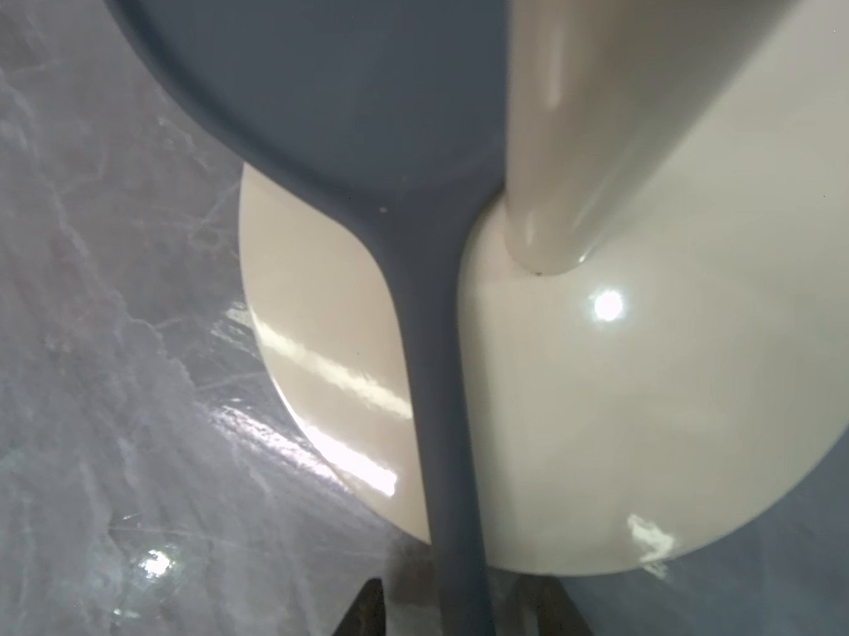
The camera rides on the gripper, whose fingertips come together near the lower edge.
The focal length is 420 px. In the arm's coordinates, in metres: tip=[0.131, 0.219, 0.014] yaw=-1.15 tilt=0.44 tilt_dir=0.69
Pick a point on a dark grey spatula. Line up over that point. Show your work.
Dark grey spatula: at (309, 88)
Going straight down, the gripper lands at: (464, 601)
Gap right in the picture ≈ -0.036 m
Gap up in the picture ≈ 0.108 m
Picture right, in the arm's axes = (cos(yaw), sin(yaw)) = (cos(-1.15), sin(-1.15)) = (0.408, -0.913)
Picture up, in the arm's axes = (-sin(yaw), cos(yaw)) = (0.913, 0.408)
Move = gap right * picture right + gap up * picture up = -0.036 * (0.408, -0.913) + 0.108 * (0.913, 0.408) = (0.084, 0.077) m
Goal = tip + move = (0.131, 0.219) + (0.084, 0.077) = (0.215, 0.296) m
Distance to move = sqrt(0.084^2 + 0.077^2) = 0.114 m
Already lined up (within 0.02 m)? 0.114 >= 0.02, so no
